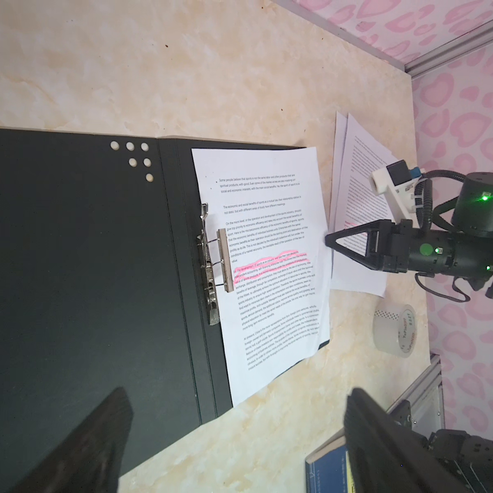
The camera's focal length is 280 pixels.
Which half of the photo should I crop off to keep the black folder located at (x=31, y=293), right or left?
Right.

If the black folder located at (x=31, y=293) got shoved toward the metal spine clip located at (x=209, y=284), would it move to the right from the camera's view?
Yes.

